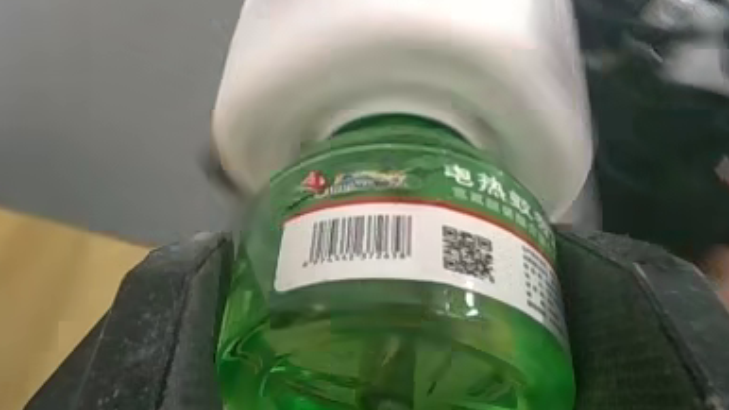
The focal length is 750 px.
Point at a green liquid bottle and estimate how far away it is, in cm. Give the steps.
Pixel: (391, 350)
Endpoints: (229, 298), (558, 298)
Apparent size = 558 - 229 = 329 px
Actual size ≈ 3.6 cm
Distance from the camera = focal length × actual size / apparent size = 750 × 3.6 / 329 = 8.2 cm
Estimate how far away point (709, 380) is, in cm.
6.2
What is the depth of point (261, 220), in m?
0.089
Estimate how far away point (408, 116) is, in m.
0.098
